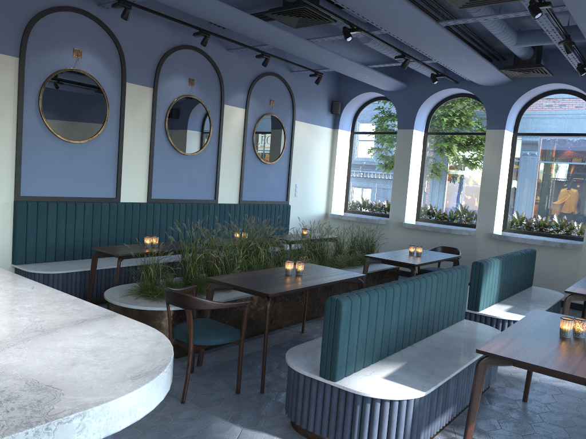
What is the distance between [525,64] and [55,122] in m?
6.26

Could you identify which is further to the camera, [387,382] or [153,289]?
[153,289]

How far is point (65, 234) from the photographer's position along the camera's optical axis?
5958 millimetres

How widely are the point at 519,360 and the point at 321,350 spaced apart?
1089mm

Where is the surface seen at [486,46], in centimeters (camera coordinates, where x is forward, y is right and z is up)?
(788, 300, 269)

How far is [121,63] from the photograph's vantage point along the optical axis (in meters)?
6.35

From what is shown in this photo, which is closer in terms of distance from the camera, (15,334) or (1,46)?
(15,334)

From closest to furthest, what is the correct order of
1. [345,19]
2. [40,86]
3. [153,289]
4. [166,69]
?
[153,289]
[40,86]
[345,19]
[166,69]

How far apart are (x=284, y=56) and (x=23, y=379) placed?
27.0 feet

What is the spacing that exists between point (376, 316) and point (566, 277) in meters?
5.66

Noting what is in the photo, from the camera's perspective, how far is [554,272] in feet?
25.6

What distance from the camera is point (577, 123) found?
315 inches

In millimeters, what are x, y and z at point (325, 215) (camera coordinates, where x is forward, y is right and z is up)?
(10330, 670, 87)

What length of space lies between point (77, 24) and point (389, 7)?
355 centimetres

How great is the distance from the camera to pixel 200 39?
23.9 feet

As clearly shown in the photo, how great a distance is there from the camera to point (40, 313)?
1744 millimetres

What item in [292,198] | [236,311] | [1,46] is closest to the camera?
[236,311]

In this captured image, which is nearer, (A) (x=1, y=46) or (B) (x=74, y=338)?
(B) (x=74, y=338)

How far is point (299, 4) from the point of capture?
17.9 ft

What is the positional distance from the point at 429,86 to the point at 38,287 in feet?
26.7

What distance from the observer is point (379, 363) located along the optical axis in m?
3.38

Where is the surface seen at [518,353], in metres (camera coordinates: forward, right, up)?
(2.83, 1.26, -0.75)

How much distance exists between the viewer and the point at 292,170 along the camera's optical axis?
30.5 feet
